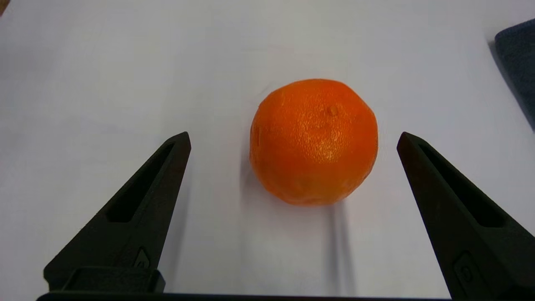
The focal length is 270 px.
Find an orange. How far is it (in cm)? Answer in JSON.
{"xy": [314, 144], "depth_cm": 13.4}
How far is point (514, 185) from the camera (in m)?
0.211
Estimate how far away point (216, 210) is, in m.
0.184
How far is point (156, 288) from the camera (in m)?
0.063
